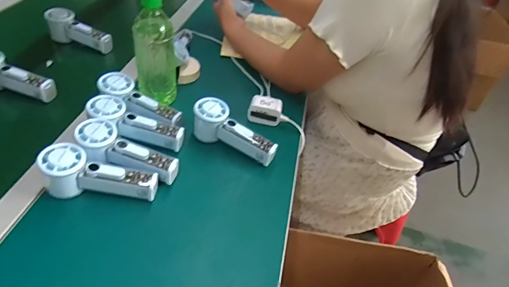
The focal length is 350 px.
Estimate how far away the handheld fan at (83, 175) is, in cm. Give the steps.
Edge pixels: (39, 170), (156, 173)
Actual span ≈ 16.6 cm
Span in pixels = sqrt((156 - 39)^2 + (173 - 170)^2) = 117 px
Distance from the camera = focal length * actual span / span in pixels = 350 * 16.6 / 117 = 49.7 cm
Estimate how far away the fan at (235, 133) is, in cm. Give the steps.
Edge pixels: (193, 113), (278, 146)
Actual span ≈ 15.6 cm
Span in pixels = sqrt((278 - 193)^2 + (146 - 113)^2) = 91 px
Distance from the camera = focal length * actual span / span in pixels = 350 * 15.6 / 91 = 60.0 cm
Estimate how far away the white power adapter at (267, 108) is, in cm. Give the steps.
Edge pixels: (248, 107), (282, 114)
Actual span ≈ 6.6 cm
Span in pixels = sqrt((282 - 248)^2 + (114 - 107)^2) = 35 px
Distance from the camera = focal length * actual span / span in pixels = 350 * 6.6 / 35 = 66.0 cm
